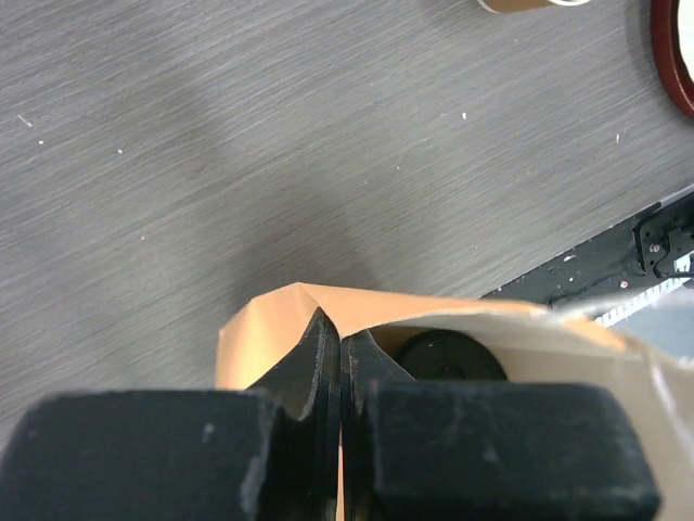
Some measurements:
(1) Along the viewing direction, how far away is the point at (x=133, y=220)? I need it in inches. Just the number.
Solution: 14.2
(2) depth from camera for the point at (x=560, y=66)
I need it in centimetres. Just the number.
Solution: 41.3
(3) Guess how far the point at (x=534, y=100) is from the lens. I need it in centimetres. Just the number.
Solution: 41.7
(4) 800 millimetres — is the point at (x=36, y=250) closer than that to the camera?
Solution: yes
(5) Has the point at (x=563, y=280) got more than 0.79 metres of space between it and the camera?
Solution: no
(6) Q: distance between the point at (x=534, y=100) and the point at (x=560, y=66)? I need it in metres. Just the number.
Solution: 0.040
